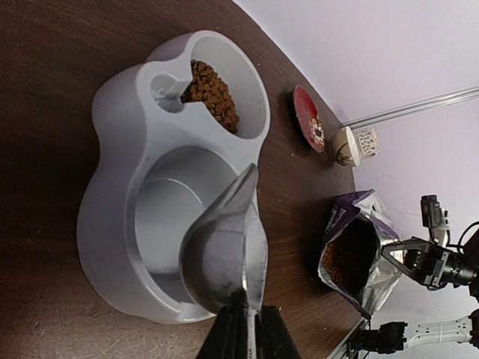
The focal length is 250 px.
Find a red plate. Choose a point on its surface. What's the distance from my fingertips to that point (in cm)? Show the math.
Where the fingertips would meet: pixel (248, 317), depth ~ 9.3 cm
Red plate: pixel (307, 111), depth ~ 56.2 cm
Forward = object depth - fingertip depth = 56.2 - 9.3 = 46.9 cm
Right of the fingertips ~ 14.2 cm
Down from the fingertips ~ -22.9 cm
Straight-line distance = sqrt(forward**2 + right**2 + down**2) = sqrt(46.9**2 + 14.2**2 + (-22.9)**2) = 54.1 cm
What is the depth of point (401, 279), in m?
0.755
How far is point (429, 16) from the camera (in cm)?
42.7
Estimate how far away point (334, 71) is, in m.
0.673
